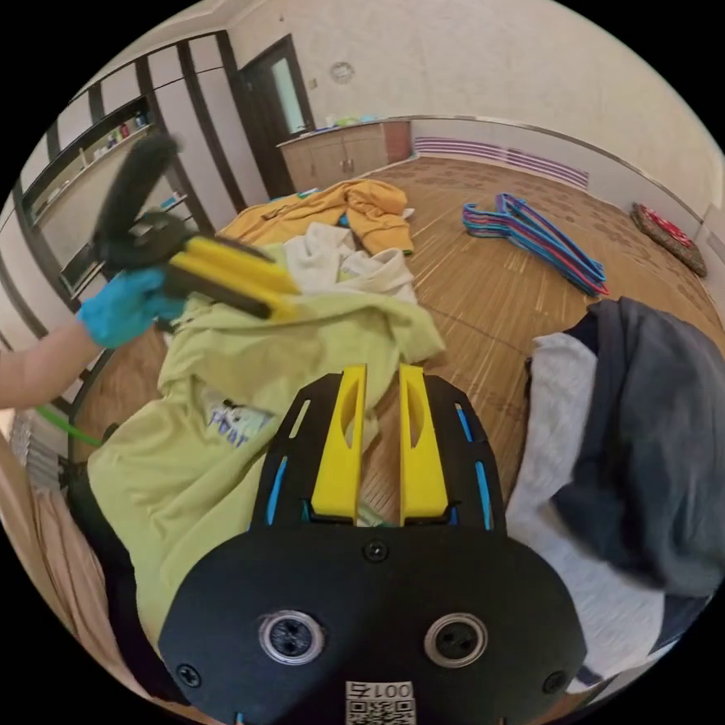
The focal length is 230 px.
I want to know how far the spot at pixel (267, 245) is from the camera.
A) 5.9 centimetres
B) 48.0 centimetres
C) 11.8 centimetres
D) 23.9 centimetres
B
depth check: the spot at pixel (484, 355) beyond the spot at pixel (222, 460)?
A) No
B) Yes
B
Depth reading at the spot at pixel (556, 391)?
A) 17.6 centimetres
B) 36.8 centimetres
A
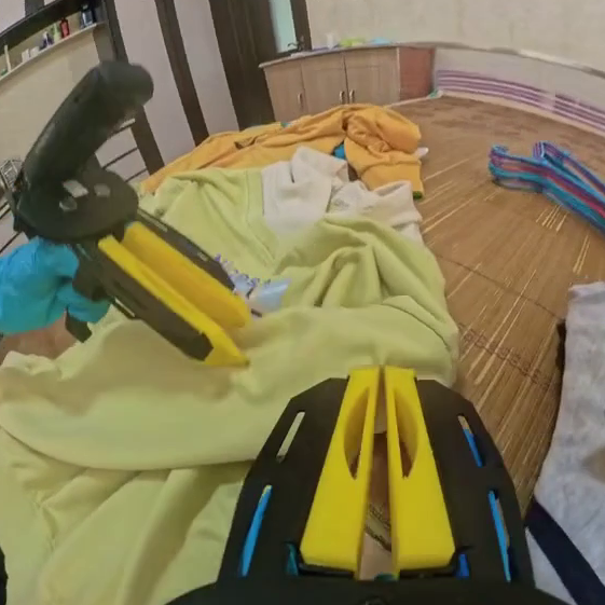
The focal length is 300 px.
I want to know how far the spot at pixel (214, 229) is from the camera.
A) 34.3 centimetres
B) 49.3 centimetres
B
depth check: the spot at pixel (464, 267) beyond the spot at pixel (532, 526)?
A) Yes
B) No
A
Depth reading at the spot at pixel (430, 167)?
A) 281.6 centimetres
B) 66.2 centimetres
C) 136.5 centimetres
B
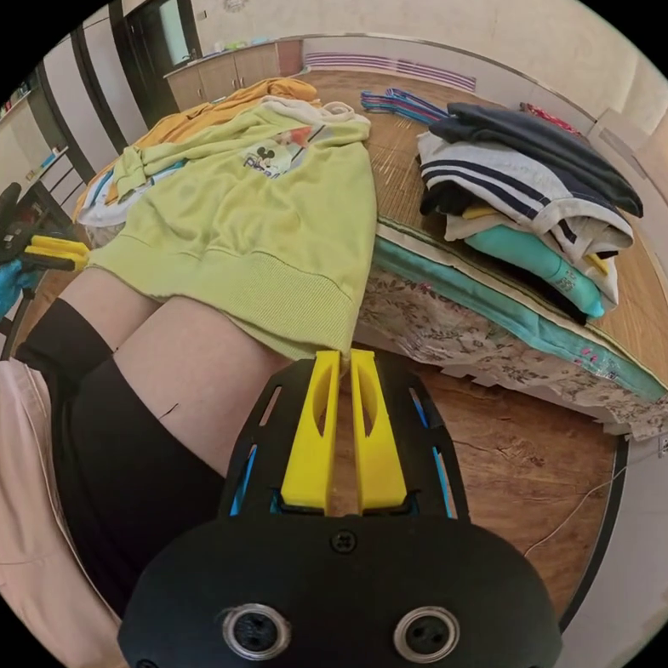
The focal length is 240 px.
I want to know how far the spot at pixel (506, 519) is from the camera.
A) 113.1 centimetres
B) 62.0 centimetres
B
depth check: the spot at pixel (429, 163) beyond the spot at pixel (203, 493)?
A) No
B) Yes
B
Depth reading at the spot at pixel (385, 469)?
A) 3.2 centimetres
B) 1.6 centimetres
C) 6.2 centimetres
C
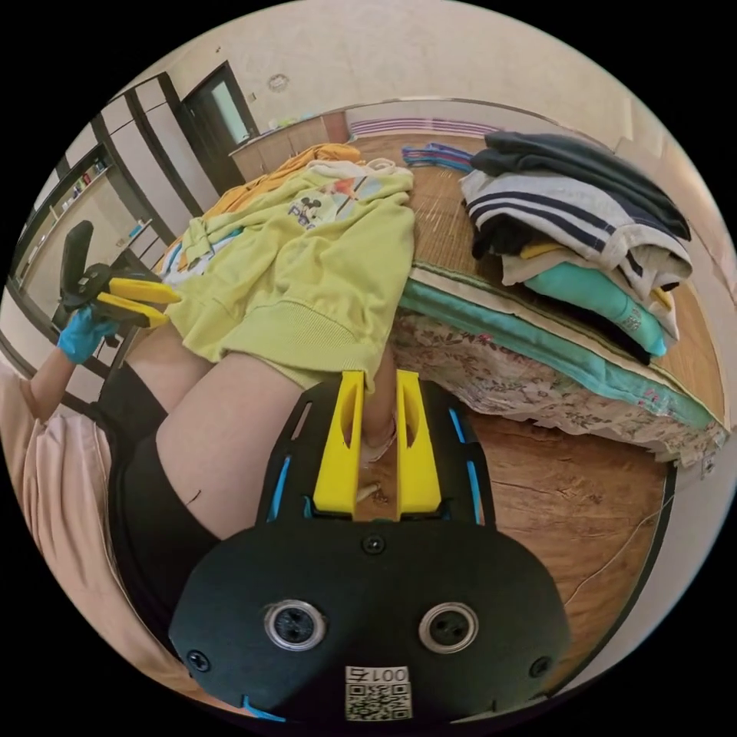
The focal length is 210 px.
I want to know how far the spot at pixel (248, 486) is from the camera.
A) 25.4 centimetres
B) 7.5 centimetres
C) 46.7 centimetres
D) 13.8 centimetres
D
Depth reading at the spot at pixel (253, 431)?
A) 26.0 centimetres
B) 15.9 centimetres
B
